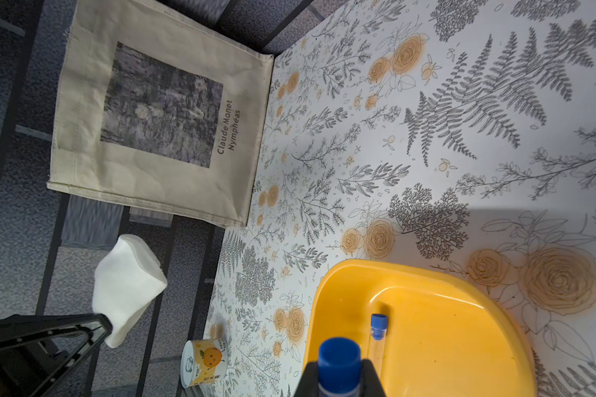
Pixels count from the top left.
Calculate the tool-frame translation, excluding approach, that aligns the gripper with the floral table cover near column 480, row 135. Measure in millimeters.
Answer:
The in-plane displacement from the gripper axis to the floral table cover near column 480, row 135 amounts to 119 mm right and 59 mm up.
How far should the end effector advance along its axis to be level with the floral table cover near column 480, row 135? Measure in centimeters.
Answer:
Along where the gripper points, the separation between its tips and the floral table cover near column 480, row 135 is 16.2 cm.
